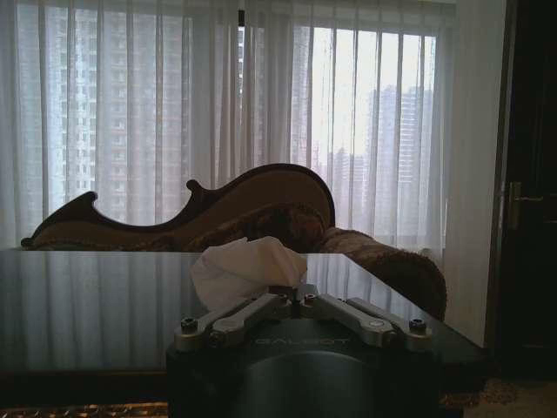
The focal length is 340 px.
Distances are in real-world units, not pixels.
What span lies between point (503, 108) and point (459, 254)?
2.769ft

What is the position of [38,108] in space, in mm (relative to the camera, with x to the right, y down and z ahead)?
(-1597, -700, 2292)

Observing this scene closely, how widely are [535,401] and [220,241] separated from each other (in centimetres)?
159.3

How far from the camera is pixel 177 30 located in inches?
93.01

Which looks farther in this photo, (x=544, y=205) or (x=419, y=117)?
(x=419, y=117)

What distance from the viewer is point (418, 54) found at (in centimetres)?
256.8

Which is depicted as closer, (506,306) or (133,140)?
(506,306)

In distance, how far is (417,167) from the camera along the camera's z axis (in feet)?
8.564

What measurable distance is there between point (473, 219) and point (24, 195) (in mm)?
2864

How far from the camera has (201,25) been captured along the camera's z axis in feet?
7.808

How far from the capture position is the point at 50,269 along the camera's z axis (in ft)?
1.734

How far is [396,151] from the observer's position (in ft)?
8.476

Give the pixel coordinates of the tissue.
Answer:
(246, 269)

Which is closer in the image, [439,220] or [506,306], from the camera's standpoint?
[506,306]

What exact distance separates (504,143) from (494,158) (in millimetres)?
102

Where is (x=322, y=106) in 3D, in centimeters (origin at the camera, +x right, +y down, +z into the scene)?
(36.1, -77.9, 252.9)

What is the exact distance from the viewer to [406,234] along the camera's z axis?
8.642 ft

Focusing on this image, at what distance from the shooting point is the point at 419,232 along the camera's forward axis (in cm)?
265.0
